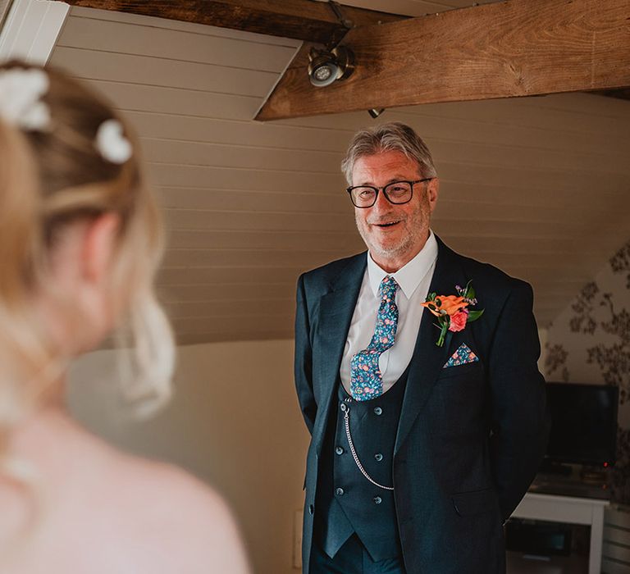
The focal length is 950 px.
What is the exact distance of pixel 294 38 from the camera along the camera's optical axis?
2.79 meters

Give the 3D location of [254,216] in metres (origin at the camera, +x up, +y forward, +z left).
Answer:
(0.26, 3.50, 0.22)

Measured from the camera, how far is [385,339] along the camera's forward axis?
223 cm

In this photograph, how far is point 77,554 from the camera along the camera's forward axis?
2.79ft

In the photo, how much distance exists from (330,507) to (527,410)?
52 centimetres

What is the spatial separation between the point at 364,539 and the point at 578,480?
112 inches

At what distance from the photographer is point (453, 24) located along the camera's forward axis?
2621mm

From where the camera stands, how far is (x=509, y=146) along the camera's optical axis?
3.61m

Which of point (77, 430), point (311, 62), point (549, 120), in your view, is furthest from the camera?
point (549, 120)

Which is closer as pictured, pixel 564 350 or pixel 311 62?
pixel 311 62

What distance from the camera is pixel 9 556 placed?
830 mm

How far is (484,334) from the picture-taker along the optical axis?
2.23 metres

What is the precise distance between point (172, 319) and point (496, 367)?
77.3 inches

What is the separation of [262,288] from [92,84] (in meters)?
1.44

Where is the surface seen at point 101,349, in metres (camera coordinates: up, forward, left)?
(-0.25, 3.74, 0.85)

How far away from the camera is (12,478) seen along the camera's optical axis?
82 centimetres

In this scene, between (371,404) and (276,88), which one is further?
(276,88)

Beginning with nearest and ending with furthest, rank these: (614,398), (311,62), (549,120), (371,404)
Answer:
(371,404)
(311,62)
(549,120)
(614,398)

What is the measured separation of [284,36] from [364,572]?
1.50 meters

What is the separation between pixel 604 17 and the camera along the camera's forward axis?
2242mm

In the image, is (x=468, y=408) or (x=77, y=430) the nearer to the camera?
(x=77, y=430)

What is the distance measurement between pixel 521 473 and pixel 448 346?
0.39m

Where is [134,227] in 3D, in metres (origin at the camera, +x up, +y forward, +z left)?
(0.05, 0.87, 0.17)
